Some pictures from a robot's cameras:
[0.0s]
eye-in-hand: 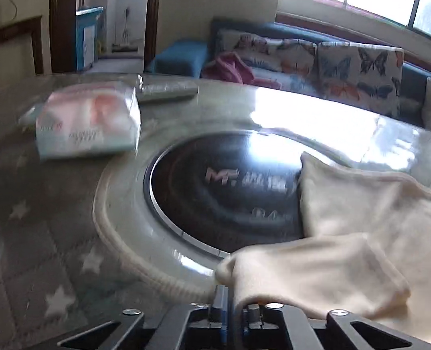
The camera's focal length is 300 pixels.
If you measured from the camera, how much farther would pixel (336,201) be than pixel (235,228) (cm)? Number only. 4.2
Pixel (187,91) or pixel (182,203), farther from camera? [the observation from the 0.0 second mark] pixel (187,91)
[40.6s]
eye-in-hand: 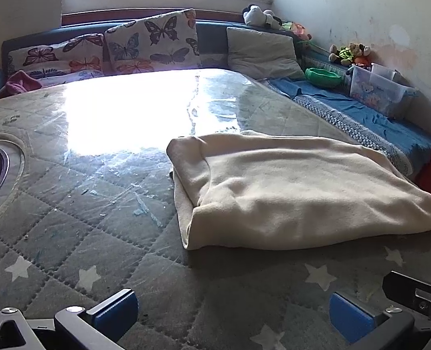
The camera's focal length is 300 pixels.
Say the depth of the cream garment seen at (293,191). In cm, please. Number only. 25.2
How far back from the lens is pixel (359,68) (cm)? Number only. 178.2
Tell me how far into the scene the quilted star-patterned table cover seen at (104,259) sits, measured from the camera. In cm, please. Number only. 19.7
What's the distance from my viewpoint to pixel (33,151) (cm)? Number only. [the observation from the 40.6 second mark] 32.3
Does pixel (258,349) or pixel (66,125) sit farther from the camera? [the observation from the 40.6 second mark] pixel (66,125)
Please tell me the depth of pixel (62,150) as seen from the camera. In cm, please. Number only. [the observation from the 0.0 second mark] 29.7
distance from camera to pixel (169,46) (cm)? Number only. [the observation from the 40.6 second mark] 179.9
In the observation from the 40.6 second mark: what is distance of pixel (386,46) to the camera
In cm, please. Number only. 177.7
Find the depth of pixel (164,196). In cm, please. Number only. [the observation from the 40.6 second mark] 26.5
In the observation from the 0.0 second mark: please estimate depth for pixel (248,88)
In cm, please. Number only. 58.6
